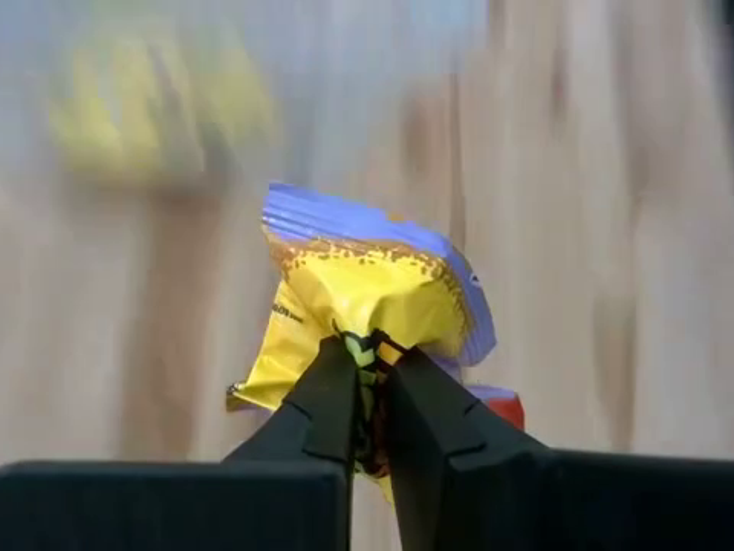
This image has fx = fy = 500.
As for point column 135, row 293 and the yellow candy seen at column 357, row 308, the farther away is point column 135, row 293.
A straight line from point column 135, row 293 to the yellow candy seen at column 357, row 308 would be 18.7 centimeters long.
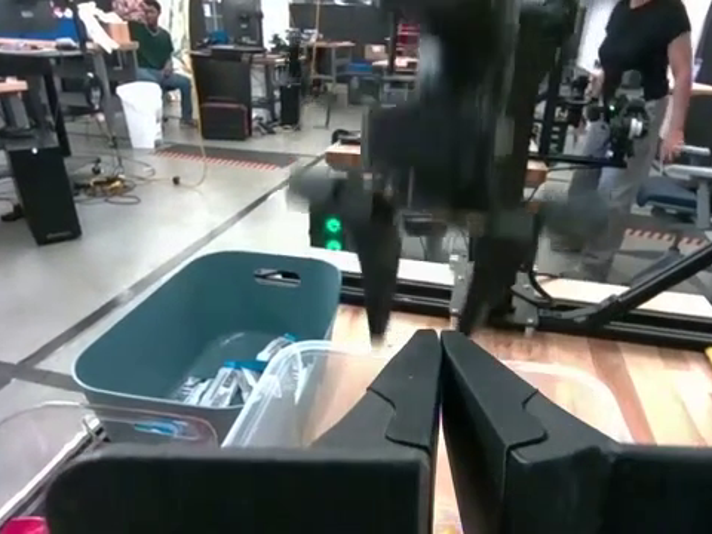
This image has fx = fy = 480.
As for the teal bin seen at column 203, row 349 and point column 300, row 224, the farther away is point column 300, row 224.
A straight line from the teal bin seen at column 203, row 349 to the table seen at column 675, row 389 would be 58.4 centimeters long.
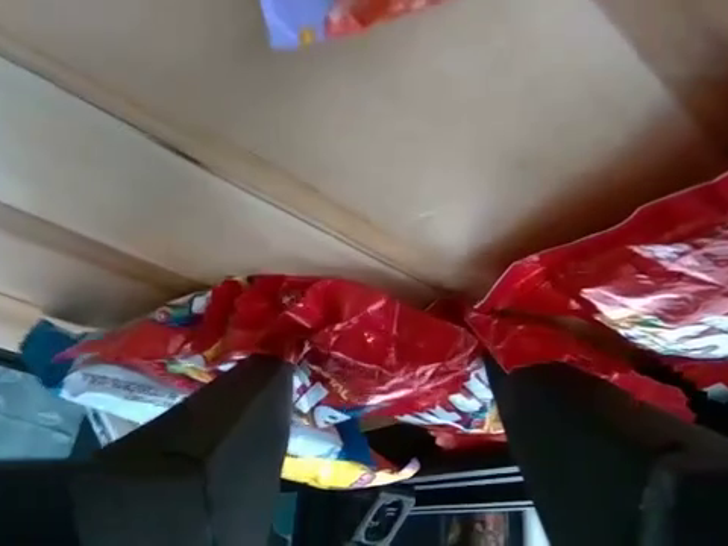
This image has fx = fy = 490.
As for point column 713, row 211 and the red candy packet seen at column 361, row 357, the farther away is the red candy packet seen at column 361, row 357.
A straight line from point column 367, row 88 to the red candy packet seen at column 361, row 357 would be 5.6 centimeters long.
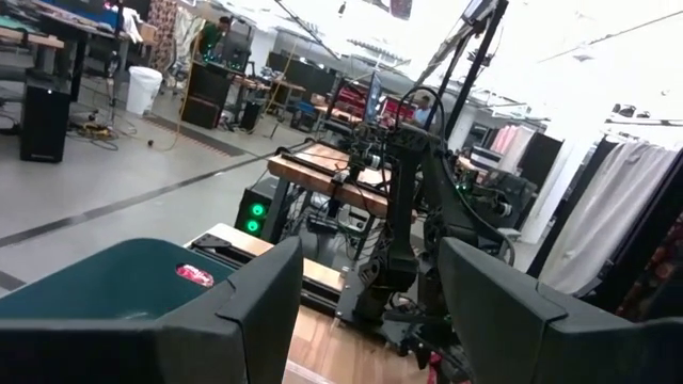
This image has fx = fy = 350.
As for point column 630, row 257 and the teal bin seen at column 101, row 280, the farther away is point column 630, row 257.
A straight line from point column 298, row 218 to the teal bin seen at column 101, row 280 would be 229.3 centimeters long.
